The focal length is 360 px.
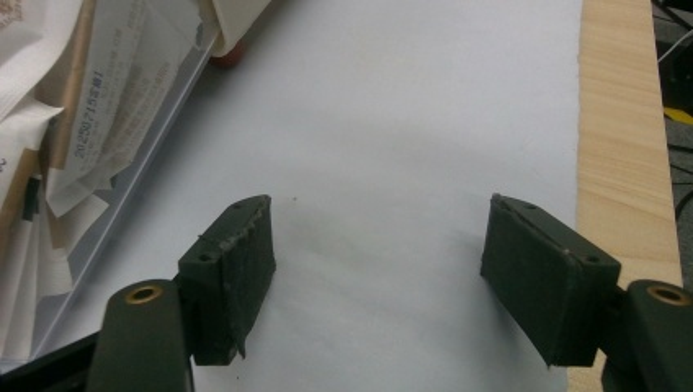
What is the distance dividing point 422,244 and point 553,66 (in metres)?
0.111

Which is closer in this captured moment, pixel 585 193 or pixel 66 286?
pixel 66 286

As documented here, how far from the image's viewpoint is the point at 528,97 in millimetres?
141

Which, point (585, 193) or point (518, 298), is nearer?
point (518, 298)

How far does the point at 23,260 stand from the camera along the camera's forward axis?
0.080 meters

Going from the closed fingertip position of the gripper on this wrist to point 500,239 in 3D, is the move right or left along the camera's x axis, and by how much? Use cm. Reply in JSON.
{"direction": "right", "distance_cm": 2.8}

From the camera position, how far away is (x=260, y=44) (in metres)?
0.154

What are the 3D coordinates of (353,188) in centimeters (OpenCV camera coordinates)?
(0.3, -0.2, 11.7)

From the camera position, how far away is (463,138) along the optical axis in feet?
0.426

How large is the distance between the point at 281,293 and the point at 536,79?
13.2 cm

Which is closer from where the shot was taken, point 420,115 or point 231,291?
point 231,291

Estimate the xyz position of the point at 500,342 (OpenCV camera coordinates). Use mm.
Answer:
(37, 35, 84)

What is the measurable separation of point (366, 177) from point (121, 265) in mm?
80

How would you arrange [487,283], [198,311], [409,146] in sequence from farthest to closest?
[409,146] > [487,283] > [198,311]

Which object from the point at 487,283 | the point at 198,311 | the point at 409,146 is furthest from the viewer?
the point at 409,146

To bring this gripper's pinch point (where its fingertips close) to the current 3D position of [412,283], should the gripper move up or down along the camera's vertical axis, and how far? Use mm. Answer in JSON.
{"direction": "down", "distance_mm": 19}

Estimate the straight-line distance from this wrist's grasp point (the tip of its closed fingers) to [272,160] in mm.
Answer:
41

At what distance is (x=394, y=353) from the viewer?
93 mm

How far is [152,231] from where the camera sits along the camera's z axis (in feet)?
0.362

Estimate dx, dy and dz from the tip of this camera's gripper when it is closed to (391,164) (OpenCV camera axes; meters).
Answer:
(0.007, -0.018, 0.012)

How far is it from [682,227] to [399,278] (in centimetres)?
104.4

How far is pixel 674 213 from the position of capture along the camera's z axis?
0.135 meters

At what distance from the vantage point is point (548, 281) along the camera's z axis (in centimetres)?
6.8

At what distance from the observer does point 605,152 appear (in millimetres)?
148

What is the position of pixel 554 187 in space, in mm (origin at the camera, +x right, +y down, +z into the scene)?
(71, -3, 120)

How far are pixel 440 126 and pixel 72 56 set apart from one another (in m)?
0.110

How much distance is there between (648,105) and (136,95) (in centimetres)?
20.7
